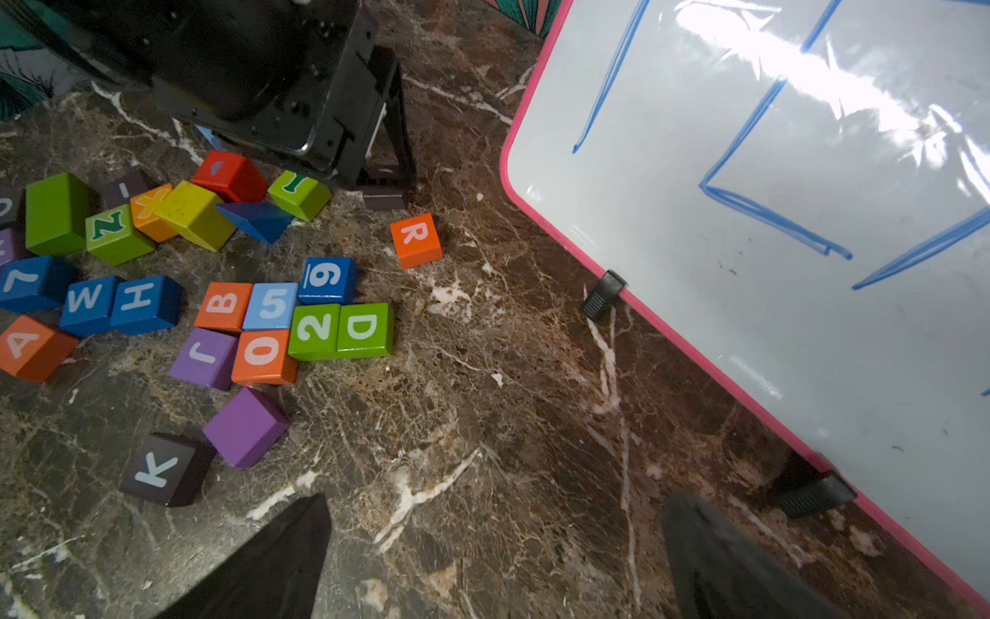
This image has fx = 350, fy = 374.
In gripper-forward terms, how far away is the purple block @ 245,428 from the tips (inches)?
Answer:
Roughly 3 inches.
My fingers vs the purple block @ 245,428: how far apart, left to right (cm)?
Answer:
14 centimetres left to line up with the purple block @ 245,428.
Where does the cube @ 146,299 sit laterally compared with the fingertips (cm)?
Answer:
Roughly 22 centimetres left for the cube @ 146,299.
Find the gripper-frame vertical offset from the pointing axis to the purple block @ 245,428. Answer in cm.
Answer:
In the end effector's frame, the vertical correction needed to align with the purple block @ 245,428 is 5 centimetres down.
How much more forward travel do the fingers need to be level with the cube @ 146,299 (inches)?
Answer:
Around 6 inches forward.
